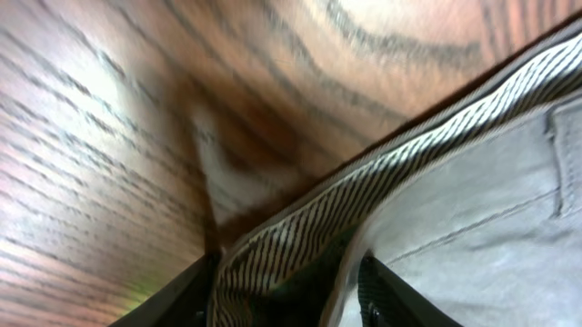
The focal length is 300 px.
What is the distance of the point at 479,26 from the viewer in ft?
0.204

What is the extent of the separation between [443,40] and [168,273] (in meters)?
0.101

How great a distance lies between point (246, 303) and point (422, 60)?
8.5cm

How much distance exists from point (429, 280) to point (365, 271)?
33mm

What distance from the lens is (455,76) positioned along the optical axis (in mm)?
68

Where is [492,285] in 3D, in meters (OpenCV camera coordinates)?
(0.076, 0.046, 0.110)

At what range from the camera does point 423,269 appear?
0.101 m

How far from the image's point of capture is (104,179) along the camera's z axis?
0.232ft

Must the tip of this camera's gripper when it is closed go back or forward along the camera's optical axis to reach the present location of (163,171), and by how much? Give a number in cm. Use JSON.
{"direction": "back", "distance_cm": 2.3}

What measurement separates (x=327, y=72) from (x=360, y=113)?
0.045 feet

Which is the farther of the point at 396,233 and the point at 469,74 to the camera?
the point at 396,233

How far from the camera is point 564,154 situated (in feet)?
0.259

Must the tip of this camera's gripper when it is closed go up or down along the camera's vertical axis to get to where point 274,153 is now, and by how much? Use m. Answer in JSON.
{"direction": "up", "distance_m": 0.036}

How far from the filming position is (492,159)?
7.8cm

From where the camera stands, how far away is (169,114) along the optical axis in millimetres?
64

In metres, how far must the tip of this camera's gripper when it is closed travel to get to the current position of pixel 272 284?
0.007

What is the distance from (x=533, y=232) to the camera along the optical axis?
0.315 feet

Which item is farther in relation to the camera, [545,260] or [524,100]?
[545,260]

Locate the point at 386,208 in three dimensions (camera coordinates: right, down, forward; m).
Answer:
(0.026, 0.012, 0.083)

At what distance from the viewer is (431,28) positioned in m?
0.061

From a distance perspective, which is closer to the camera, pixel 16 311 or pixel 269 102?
pixel 269 102

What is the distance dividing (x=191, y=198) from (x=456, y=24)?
0.074 meters

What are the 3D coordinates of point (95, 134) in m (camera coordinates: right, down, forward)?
(-0.043, -0.006, 0.064)

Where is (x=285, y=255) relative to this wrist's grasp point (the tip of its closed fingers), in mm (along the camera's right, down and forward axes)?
(-1, -6, -7)
